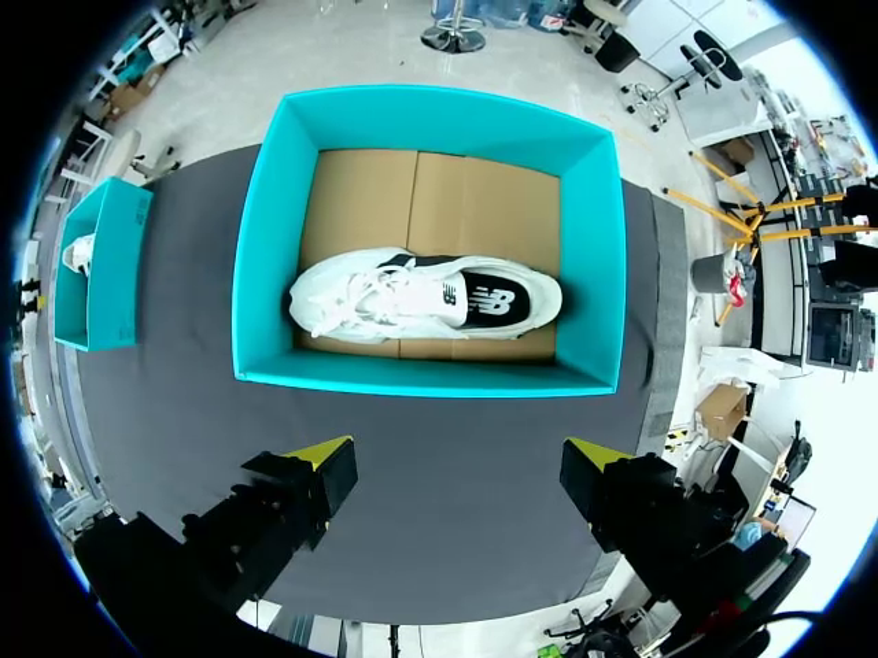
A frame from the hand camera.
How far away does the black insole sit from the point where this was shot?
31.8 cm.

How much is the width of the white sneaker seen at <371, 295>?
7.9 cm.

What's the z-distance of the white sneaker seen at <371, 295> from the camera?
26.5 cm.

